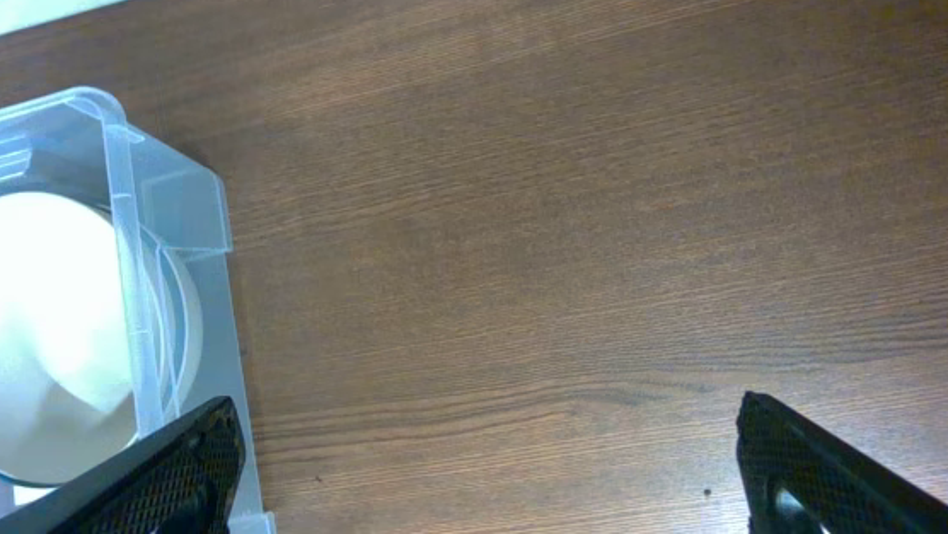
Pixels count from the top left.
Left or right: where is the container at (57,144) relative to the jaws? left
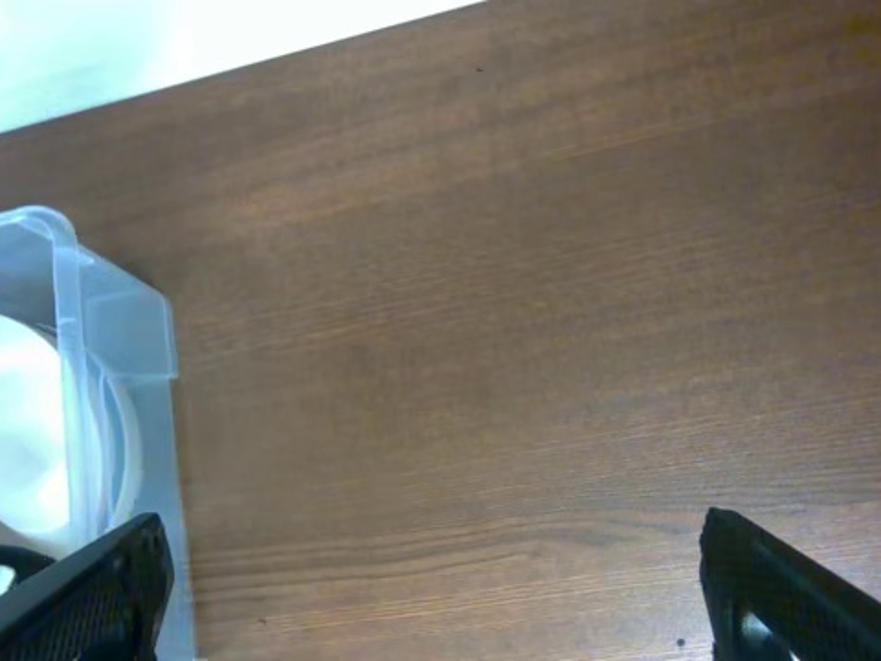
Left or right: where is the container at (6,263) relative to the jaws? left
